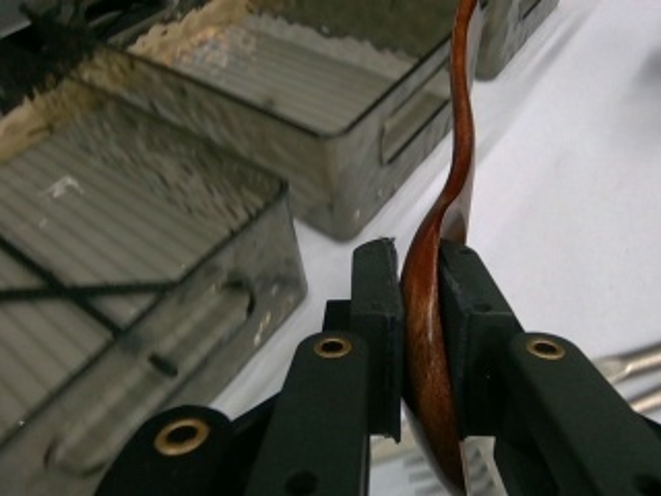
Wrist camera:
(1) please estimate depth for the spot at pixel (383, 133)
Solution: Somewhere near 8.7 inches.
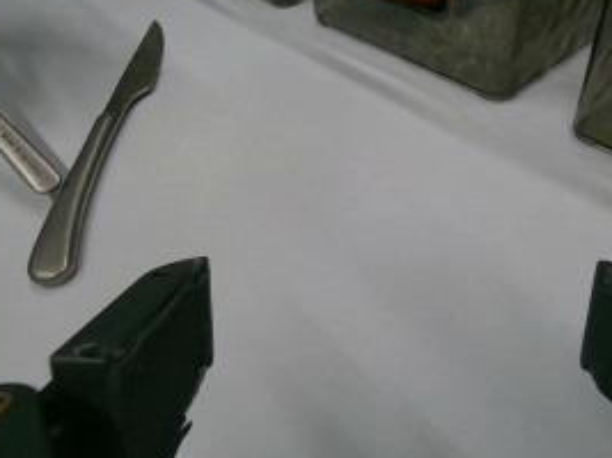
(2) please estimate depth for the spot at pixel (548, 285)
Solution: Somewhere near 6.2 inches.
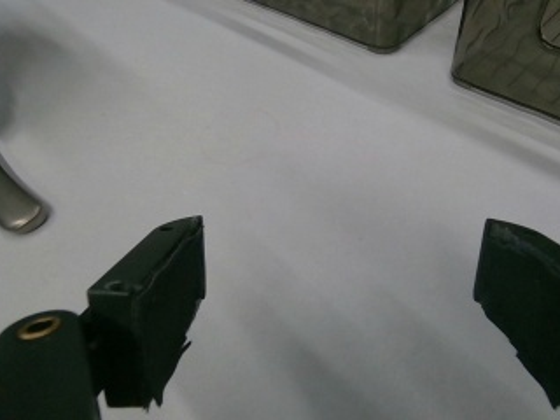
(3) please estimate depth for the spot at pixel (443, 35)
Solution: Somewhere near 8.0 inches.
